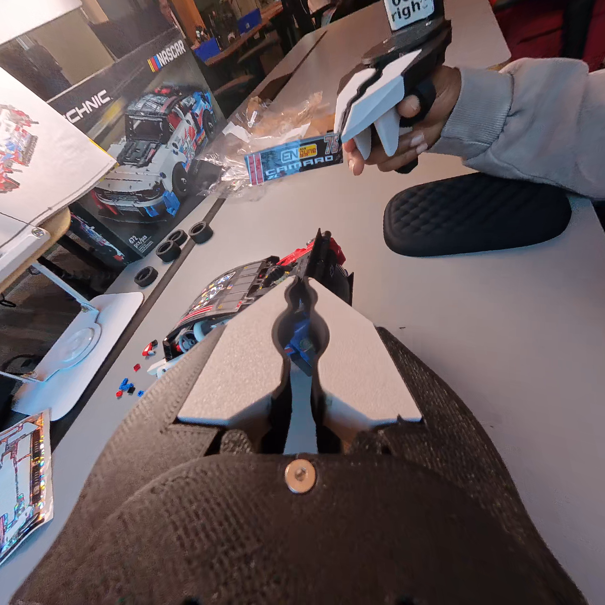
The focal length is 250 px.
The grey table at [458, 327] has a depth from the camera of 24.4cm.
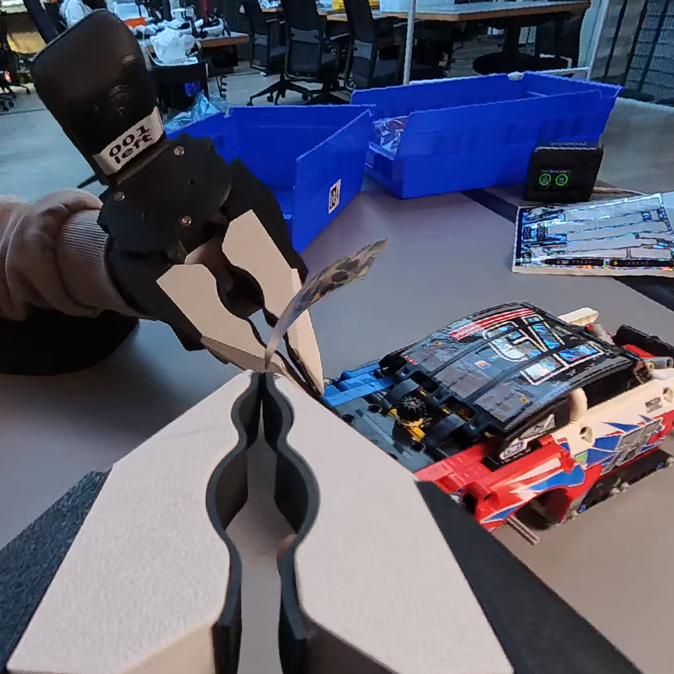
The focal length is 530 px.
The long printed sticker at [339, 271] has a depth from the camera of 19.5cm.
